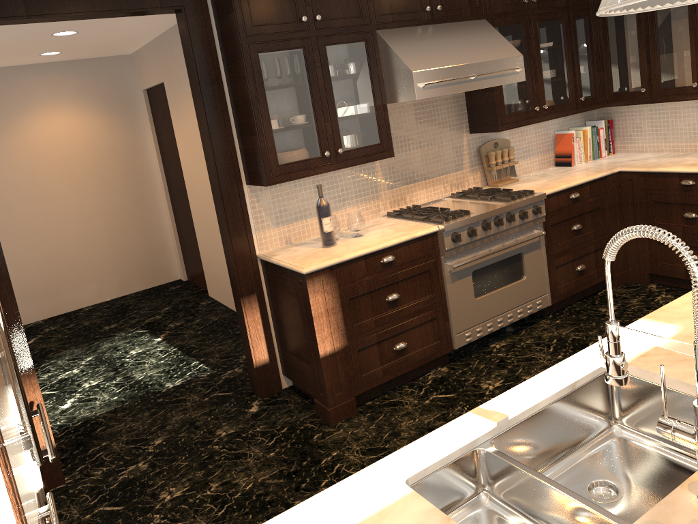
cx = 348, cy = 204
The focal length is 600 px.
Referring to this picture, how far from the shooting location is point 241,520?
2.68 m

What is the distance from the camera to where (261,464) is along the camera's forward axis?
308cm

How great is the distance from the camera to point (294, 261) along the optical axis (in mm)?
3369

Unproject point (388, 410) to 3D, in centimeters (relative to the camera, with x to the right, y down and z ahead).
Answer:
(22, 116, 340)

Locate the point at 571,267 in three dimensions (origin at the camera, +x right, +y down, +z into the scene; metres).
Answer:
(1.62, 0.45, 4.37)

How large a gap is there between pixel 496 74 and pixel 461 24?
17.7 inches

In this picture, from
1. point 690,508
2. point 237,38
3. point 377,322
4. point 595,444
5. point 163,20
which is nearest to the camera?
point 690,508

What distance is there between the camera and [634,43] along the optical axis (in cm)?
456

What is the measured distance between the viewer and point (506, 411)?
5.06 feet

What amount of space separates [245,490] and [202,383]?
137 cm

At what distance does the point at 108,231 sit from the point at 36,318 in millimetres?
1134

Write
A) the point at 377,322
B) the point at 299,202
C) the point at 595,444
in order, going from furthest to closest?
the point at 299,202 → the point at 377,322 → the point at 595,444

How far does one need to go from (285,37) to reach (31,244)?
428 cm

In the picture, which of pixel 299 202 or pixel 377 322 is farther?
pixel 299 202

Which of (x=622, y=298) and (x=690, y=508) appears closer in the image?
(x=690, y=508)

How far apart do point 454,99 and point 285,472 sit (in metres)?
2.80

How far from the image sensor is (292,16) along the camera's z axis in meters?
3.41

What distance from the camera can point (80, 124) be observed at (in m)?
6.37

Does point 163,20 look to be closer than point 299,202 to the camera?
No

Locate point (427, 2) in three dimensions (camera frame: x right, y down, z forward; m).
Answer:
(0.50, -1.31, 3.89)

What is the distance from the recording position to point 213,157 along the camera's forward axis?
352 centimetres

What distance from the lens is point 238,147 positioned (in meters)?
3.60

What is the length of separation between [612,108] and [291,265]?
3.38 meters
